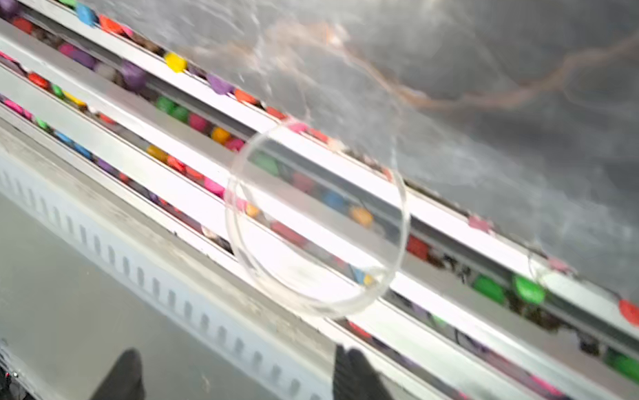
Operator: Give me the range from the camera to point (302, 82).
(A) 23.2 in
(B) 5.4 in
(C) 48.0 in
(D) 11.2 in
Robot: (B)
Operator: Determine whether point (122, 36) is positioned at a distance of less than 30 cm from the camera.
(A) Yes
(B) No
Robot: (A)
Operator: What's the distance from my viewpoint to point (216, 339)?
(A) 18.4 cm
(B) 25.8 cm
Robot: (B)
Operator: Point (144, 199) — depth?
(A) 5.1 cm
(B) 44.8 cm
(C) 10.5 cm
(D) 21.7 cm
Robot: (D)
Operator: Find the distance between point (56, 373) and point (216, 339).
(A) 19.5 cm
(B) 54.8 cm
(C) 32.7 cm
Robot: (C)
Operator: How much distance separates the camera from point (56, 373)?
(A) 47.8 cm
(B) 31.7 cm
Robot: (A)
